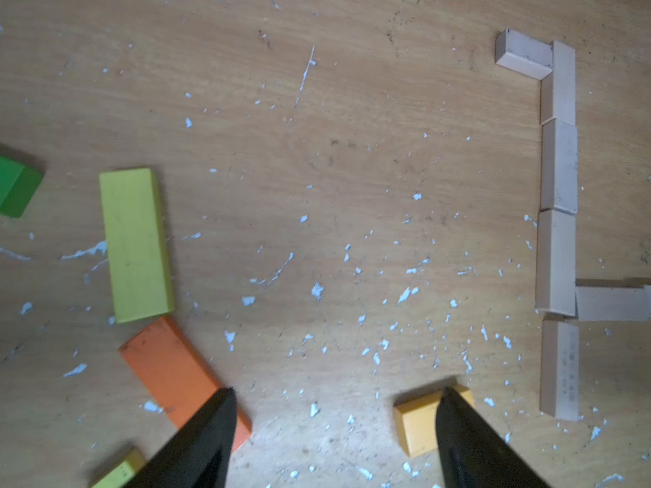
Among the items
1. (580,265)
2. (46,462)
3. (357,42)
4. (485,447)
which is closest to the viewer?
(485,447)

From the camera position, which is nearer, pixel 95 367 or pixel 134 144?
pixel 95 367

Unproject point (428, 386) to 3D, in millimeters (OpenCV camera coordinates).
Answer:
(81, 106, 214)

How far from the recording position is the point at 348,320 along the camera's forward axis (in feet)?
0.681

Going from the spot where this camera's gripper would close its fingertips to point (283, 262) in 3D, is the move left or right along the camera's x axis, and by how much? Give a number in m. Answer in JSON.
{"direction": "left", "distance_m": 0.032}

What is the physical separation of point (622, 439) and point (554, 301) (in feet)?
0.480

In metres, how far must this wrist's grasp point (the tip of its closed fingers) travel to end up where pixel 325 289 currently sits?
0.114

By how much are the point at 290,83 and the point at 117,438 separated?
25.9cm

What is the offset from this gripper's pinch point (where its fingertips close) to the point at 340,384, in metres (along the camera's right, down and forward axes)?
(0.009, 0.045, 0.105)

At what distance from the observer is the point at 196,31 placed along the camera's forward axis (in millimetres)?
213

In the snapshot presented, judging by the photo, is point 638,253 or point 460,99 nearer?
point 460,99

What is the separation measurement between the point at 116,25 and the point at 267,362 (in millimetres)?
249

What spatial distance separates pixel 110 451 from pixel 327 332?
14.6 centimetres

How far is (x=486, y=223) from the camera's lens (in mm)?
249

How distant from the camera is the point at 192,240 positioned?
0.192 metres

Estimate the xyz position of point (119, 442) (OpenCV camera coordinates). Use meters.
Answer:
(-0.124, 0.112, 0.165)

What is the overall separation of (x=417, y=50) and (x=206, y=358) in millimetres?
305

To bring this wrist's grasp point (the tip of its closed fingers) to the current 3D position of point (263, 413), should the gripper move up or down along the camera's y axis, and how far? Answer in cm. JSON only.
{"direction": "down", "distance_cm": 5.6}

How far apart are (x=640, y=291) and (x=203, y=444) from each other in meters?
0.393

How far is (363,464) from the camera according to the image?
195mm

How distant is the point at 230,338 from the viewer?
0.616 feet

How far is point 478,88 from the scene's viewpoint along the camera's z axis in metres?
0.271

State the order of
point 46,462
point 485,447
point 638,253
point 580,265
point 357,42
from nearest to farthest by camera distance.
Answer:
point 485,447 < point 46,462 < point 357,42 < point 580,265 < point 638,253

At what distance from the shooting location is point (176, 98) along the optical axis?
203 millimetres

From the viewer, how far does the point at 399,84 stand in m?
0.249

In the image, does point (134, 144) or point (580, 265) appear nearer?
point (134, 144)

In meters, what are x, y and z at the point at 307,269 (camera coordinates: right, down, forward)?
(-0.013, 0.018, 0.206)
